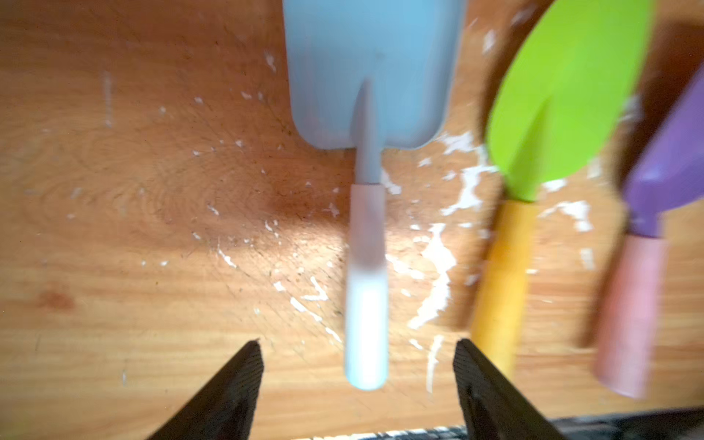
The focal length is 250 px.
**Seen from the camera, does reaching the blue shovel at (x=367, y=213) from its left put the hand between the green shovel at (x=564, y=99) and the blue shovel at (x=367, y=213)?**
No.

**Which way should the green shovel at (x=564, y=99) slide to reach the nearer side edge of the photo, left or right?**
Right.

